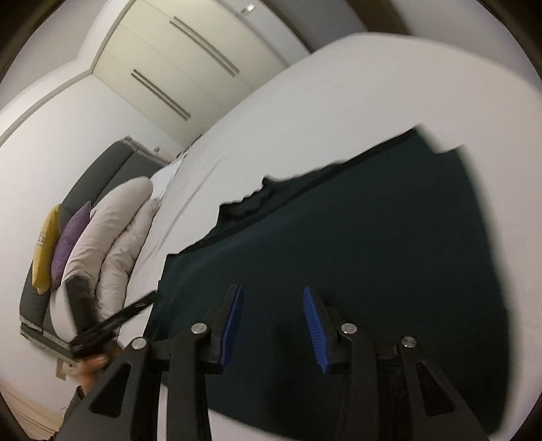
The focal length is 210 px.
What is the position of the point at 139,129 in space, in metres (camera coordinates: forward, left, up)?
(1.863, 1.563, 1.235)

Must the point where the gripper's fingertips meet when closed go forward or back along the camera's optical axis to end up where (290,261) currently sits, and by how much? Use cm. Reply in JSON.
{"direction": "forward", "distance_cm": 5.2}

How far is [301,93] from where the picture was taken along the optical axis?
0.477 m

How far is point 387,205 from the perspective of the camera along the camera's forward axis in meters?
0.144

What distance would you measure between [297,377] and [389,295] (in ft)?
0.270

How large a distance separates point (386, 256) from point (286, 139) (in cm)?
31.0

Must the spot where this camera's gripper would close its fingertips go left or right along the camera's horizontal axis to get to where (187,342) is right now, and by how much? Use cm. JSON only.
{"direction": "left", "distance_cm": 3.3}

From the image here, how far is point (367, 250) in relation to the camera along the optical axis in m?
0.139

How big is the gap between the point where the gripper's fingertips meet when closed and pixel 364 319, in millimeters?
62

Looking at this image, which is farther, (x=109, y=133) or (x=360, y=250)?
(x=109, y=133)

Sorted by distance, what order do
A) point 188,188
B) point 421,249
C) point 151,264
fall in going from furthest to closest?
point 188,188 → point 151,264 → point 421,249

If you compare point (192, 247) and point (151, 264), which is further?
point (151, 264)

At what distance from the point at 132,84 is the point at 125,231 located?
216.1 centimetres

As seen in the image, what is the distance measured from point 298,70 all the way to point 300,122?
661 mm

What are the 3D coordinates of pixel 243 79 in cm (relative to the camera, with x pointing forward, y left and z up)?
(165.6, 28.6, 156.0)

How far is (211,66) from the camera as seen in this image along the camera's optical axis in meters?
1.530

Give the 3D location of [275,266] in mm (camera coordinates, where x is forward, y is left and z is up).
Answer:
(190, -4, -29)

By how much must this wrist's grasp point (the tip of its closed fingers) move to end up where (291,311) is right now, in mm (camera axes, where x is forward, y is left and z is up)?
(25, -15, -23)

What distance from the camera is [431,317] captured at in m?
0.087

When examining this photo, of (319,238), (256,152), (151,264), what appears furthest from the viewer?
(151,264)

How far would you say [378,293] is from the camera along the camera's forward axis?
0.118 meters

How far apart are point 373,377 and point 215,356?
56 millimetres

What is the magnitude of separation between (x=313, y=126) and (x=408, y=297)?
0.313 m

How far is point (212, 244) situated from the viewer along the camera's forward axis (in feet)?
0.985

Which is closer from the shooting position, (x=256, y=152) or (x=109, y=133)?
(x=256, y=152)

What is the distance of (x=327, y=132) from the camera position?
0.284 metres

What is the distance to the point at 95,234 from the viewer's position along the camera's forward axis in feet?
2.002
